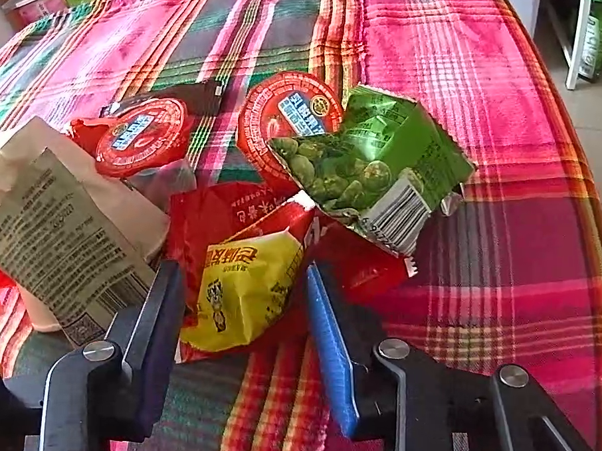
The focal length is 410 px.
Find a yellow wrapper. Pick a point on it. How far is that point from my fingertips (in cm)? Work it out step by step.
Where the fingertips would meet: at (244, 284), depth ≈ 12.9 cm
Yellow wrapper: at (249, 275), depth ≈ 12.0 cm
Forward = object depth − fingertip depth = 12.0 − 12.9 = -0.9 cm
Right of the fingertips ≈ 0.1 cm
Down from the fingertips ≈ -0.6 cm
Distance = √(forward² + right² + down²) = √((-0.9)² + 0.1² + (-0.6)²) = 1.1 cm
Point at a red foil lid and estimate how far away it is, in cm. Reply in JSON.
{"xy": [149, 137], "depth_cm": 17.1}
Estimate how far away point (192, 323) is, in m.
0.130
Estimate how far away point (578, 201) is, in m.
0.126
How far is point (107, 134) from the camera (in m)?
0.186
